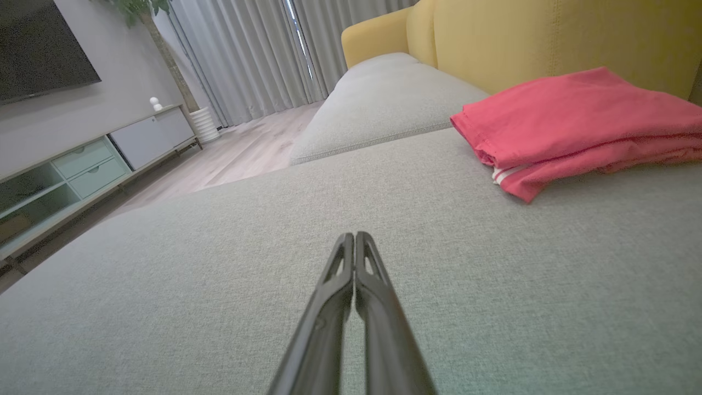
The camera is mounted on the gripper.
Question: What's the camera depth reading for the spot at pixel (456, 286) in centimetres?
Answer: 18.5

Question: What's the camera depth reading for the spot at pixel (250, 145) in centimetres?
Answer: 244.0

Question: What's the camera depth reading for the spot at pixel (72, 221) in centimetres?
Answer: 176.7

Question: What's the camera depth reading for the spot at pixel (636, 211) in centimetres?
Answer: 19.4

Question: What's the camera depth reading for the spot at pixel (78, 157) in centimetres?
Answer: 171.8

Question: What's the camera depth reading for the spot at pixel (246, 285) in centimetres?
Answer: 23.7

Question: From this vantage point, how far off is the spot at pixel (531, 351) in centimetres?
Answer: 14.5

